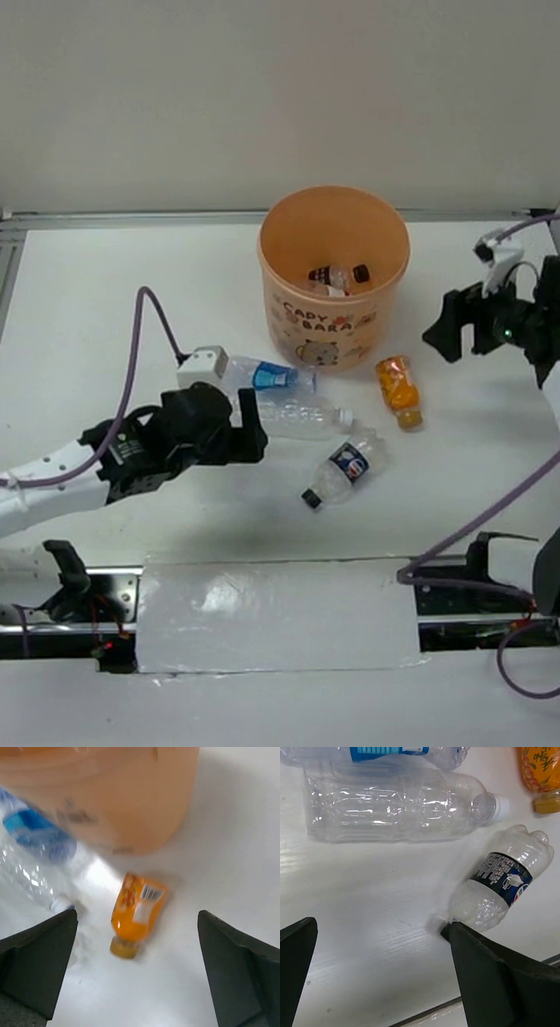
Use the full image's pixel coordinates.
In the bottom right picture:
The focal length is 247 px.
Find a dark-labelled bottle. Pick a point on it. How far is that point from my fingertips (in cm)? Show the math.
Where the fingertips would meet: pixel (381, 925), depth: about 14.9 cm
Dark-labelled bottle: pixel (501, 879), depth: about 25.8 cm
Forward = object depth - fingertip depth = 25.8 - 14.9 = 10.9 cm
Right of the fingertips: about 12.2 cm
Down from the fingertips: about -3.6 cm
Total distance = sqrt(forward^2 + right^2 + down^2) = sqrt(10.9^2 + 12.2^2 + (-3.6)^2) = 16.8 cm
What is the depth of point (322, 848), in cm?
23.9
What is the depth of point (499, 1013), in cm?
8.1
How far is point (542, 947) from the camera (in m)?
0.358
